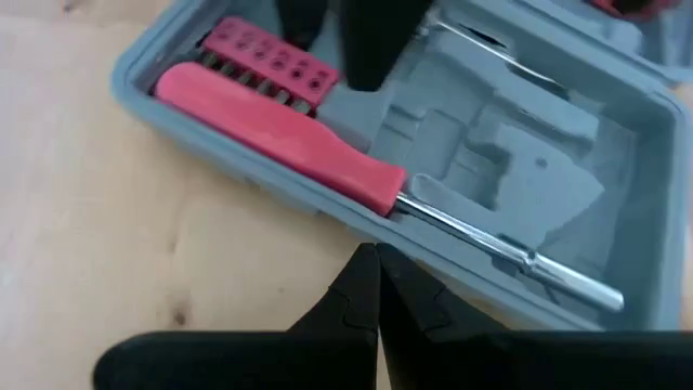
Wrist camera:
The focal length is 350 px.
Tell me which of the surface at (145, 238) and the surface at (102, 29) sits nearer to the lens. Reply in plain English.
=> Going with the surface at (145, 238).
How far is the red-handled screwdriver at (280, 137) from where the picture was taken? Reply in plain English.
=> 4.5 in.
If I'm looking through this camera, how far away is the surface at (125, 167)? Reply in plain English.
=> Maybe 4.9 in.
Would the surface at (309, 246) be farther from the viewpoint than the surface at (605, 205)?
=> No.
